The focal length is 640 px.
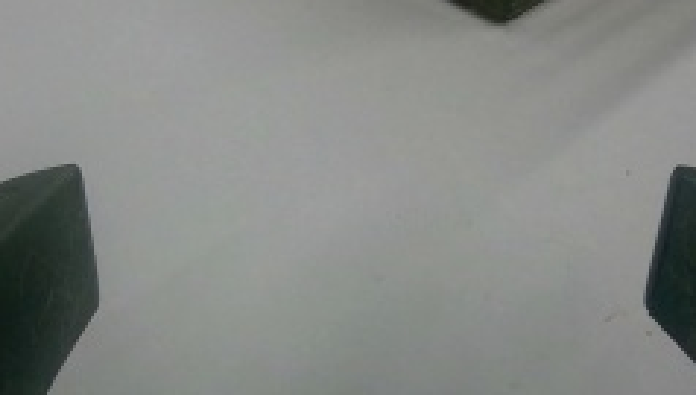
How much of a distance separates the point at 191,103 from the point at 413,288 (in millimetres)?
93

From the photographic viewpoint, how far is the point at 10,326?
73 millimetres

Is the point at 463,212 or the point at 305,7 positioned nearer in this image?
the point at 463,212

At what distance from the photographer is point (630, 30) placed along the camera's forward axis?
0.217 metres

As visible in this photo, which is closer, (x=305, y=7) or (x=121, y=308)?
(x=121, y=308)

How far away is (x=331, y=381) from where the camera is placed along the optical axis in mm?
128

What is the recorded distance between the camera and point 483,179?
0.168 m

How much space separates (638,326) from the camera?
0.446ft

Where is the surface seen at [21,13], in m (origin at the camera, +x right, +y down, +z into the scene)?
(-0.122, -0.069, 0.233)

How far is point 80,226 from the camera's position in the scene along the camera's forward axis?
90 millimetres

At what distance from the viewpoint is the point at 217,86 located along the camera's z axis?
0.198 m

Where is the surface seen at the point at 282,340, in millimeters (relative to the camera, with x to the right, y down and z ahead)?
(-14, 31, 135)

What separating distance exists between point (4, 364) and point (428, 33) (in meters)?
0.177

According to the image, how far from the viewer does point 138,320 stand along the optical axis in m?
0.138

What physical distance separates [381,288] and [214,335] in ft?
0.126

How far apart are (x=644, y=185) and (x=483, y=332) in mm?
65

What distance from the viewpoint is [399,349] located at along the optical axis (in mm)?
133

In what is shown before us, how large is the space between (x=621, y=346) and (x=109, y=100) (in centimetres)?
15.6

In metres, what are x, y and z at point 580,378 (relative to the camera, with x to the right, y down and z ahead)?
(0.046, 0.036, 0.128)

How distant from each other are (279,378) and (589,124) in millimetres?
114

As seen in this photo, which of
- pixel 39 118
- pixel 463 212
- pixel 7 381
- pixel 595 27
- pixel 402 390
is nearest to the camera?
pixel 7 381

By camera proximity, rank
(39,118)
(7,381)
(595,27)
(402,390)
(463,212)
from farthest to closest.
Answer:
(595,27) > (39,118) > (463,212) > (402,390) > (7,381)

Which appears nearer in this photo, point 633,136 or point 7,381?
point 7,381
